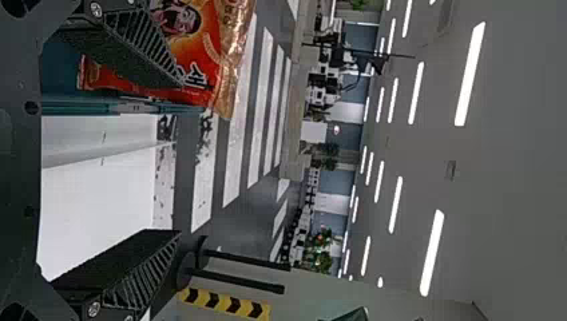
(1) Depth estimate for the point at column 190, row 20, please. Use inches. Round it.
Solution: Around 14 in.
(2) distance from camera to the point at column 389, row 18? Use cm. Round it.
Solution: Around 1089 cm.
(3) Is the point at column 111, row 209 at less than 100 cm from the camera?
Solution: Yep.
